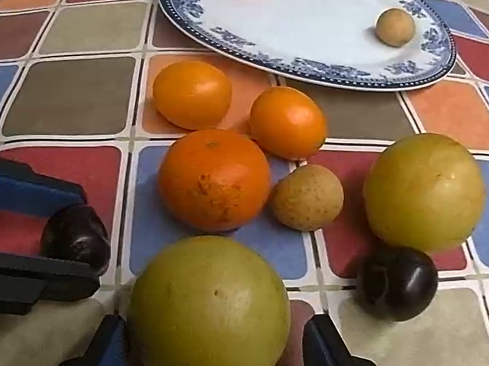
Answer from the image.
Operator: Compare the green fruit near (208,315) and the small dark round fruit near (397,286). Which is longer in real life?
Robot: the green fruit
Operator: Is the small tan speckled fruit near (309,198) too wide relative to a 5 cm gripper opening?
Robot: no
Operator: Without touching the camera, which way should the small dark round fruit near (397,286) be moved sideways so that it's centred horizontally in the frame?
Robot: left
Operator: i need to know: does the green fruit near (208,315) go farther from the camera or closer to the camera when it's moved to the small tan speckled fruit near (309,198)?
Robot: farther
